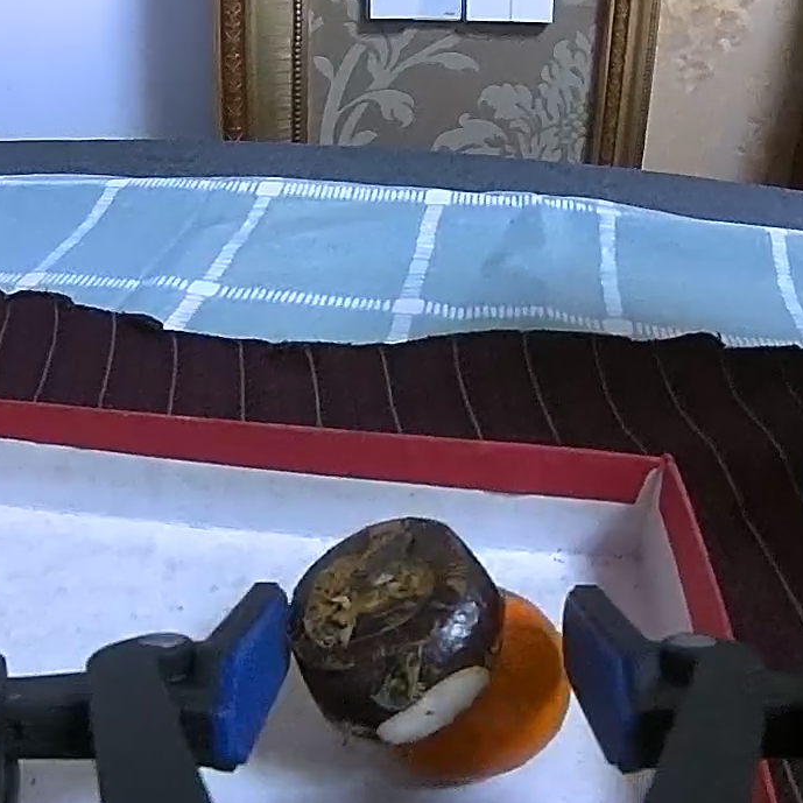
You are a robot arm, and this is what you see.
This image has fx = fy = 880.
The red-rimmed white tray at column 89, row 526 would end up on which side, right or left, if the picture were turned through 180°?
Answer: right
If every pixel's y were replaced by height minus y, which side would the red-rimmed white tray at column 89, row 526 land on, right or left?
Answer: left
